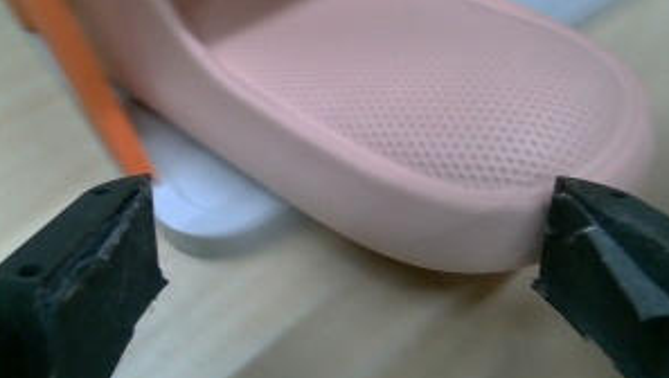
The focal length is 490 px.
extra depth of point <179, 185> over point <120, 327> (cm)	6.1
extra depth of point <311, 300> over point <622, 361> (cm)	5.7
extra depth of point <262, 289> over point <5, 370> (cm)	7.2
